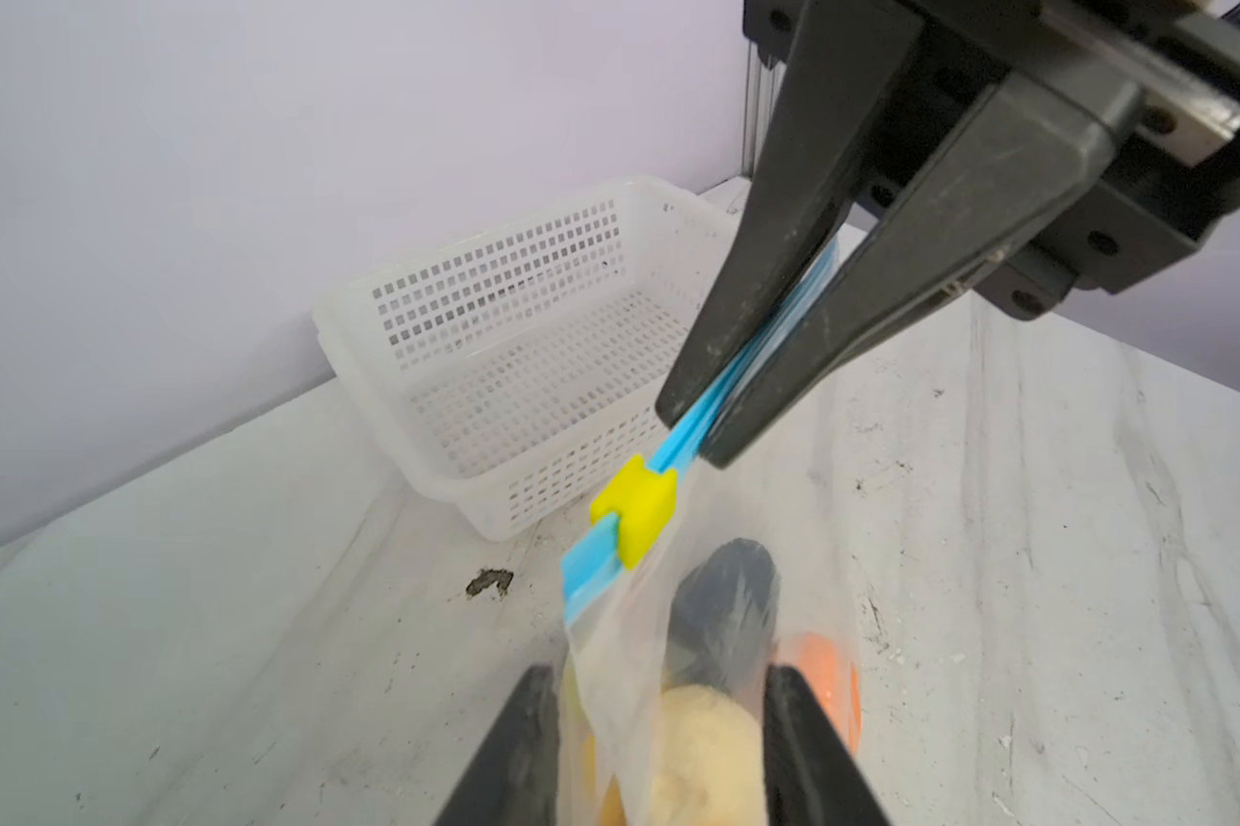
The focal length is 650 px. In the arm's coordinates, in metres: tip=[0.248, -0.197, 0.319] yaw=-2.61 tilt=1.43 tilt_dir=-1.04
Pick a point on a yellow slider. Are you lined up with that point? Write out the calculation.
Yellow slider: at (633, 505)
Spot straight below the gripper: below the image
Error right in the image ≈ -0.005 m
Error up in the image ≈ 0.027 m
Image right, in the arm's axes = (cos(yaw), sin(yaw)) = (cos(-2.61), sin(-2.61)) = (-0.862, -0.507)
Image up, in the arm's axes = (-sin(yaw), cos(yaw)) = (0.507, -0.862)
Move = error right * image right + error up * image up = -0.005 * (-0.862, -0.507) + 0.027 * (0.507, -0.862) = (0.018, -0.021) m
Goal = tip + move = (0.248, -0.197) + (0.018, -0.021) = (0.266, -0.218) m
Length of the move = sqrt(0.018^2 + (-0.021)^2) = 0.028 m
Lined up (within 0.02 m)? 0.028 >= 0.02, so no
